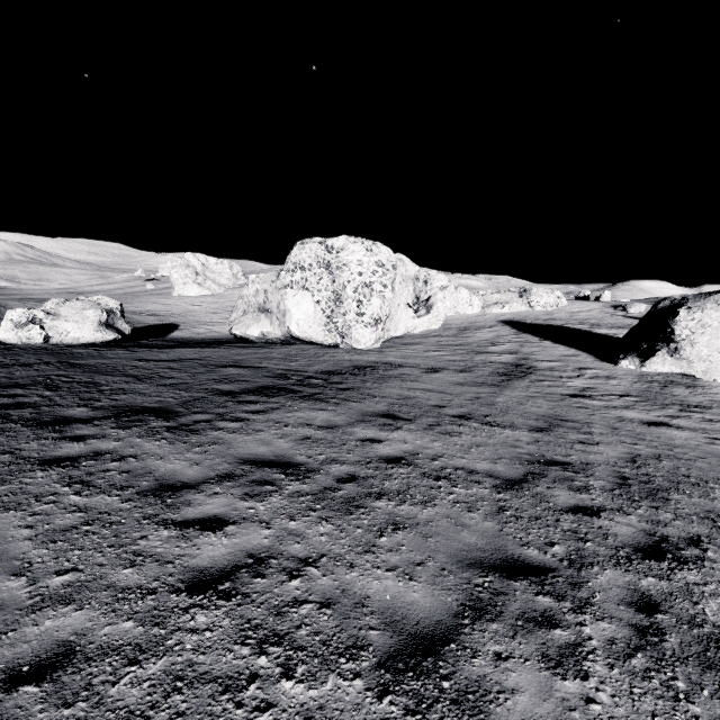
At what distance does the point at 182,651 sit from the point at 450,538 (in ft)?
10.8

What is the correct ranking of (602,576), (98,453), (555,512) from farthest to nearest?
1. (98,453)
2. (555,512)
3. (602,576)

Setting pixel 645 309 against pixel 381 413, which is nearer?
pixel 381 413

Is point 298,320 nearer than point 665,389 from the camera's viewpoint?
No

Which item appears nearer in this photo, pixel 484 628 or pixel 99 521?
pixel 484 628

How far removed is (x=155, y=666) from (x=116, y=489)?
314 centimetres

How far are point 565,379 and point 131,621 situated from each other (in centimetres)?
1854

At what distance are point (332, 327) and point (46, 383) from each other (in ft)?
50.4

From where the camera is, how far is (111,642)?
9.94 ft

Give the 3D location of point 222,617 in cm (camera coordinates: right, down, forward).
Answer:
(-129, 240, 337)

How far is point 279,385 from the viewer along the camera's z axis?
1269 cm

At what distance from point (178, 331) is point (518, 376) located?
3361 centimetres

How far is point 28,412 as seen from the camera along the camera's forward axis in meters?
8.02

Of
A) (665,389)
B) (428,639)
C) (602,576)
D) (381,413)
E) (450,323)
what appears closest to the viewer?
(428,639)

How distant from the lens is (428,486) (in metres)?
6.26

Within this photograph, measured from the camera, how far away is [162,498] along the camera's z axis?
203 inches

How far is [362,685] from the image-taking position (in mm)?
2887

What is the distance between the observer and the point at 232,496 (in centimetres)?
538

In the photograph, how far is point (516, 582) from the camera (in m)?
4.20

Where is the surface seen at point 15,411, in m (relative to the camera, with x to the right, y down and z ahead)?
(-7.68, 1.14, 8.02)

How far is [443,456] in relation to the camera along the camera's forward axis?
7645 millimetres

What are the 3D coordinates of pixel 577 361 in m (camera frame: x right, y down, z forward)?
(12.91, 0.10, 21.34)

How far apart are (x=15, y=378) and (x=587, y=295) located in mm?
54070
